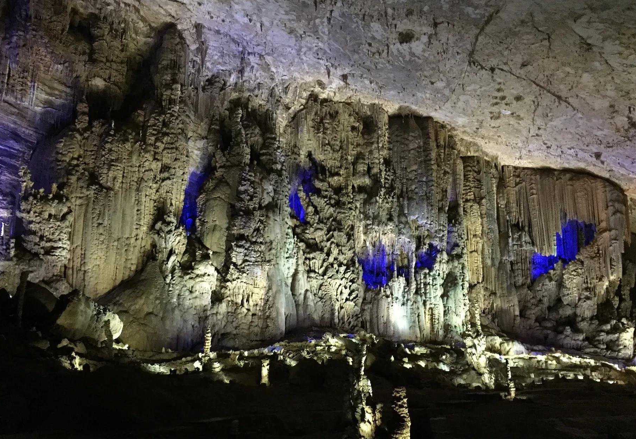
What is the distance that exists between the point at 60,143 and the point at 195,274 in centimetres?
486

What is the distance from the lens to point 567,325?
2323 centimetres

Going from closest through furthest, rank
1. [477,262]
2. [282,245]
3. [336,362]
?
[336,362], [282,245], [477,262]

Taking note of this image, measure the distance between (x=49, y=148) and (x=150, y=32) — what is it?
454cm

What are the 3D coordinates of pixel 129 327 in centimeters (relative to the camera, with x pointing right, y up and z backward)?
(-466, -267, -1405)

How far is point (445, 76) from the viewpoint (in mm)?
17140

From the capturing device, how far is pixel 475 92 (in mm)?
18020

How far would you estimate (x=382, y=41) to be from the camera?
1537cm

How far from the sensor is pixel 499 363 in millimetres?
17925

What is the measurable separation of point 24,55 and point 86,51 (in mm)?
1670

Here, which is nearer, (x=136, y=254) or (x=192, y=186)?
(x=136, y=254)

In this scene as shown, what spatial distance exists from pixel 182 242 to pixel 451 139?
11.4 m

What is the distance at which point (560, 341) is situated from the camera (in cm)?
2249

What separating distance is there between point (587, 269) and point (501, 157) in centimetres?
591

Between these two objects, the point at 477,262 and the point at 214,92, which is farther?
the point at 477,262

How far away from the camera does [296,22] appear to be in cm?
1510

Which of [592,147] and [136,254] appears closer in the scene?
[136,254]

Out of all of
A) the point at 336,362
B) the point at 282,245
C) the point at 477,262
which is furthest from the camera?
the point at 477,262

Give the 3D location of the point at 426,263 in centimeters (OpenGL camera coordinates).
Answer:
(384, -155, -2006)

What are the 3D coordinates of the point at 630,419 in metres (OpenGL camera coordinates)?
(6.12, -3.91, -11.13)

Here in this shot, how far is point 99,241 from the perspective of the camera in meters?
14.5

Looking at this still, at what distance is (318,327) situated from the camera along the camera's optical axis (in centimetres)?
1803

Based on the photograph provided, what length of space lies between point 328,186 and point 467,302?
6.43 m
